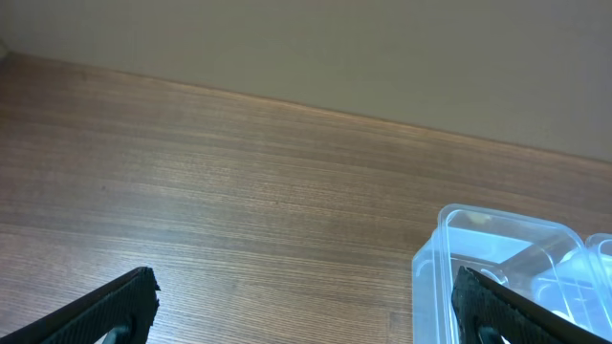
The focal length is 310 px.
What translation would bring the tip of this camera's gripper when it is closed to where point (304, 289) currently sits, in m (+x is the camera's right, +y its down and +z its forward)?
(-0.001, 0.091, 0.237)

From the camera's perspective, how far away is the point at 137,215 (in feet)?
1.190

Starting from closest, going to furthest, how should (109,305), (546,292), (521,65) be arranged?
(109,305) → (546,292) → (521,65)

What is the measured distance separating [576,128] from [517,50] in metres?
0.176

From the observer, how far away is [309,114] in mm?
484

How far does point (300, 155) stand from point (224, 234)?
5.92 inches

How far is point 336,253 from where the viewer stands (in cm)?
35.8

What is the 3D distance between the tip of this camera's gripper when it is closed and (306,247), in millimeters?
269

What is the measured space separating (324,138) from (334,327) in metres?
0.253

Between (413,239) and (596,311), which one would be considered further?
(413,239)

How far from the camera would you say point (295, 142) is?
448mm

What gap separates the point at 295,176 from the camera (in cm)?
41.5

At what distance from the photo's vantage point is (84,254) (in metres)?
0.331

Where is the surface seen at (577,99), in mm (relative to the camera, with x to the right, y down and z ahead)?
(357, -97, 405)

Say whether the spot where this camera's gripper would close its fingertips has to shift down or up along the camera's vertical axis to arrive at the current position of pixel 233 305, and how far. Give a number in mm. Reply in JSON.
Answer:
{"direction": "down", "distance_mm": 102}

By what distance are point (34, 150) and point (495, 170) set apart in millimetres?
634

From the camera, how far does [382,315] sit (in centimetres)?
32.3

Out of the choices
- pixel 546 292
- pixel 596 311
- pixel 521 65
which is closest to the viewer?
pixel 596 311

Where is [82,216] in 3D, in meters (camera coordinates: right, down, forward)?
(-0.259, 0.050, 0.356)

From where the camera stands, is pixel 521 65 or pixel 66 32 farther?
pixel 66 32

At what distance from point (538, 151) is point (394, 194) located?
26.3 cm

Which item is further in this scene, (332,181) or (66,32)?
(66,32)

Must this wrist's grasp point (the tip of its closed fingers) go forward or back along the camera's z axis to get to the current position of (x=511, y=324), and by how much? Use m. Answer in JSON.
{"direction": "back", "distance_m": 0.026}

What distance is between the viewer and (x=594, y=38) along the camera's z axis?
0.341 metres

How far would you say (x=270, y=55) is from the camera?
0.429 meters

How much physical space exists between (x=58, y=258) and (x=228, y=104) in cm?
28.7

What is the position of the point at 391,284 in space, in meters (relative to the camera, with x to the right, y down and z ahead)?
(0.094, 0.123, 0.343)
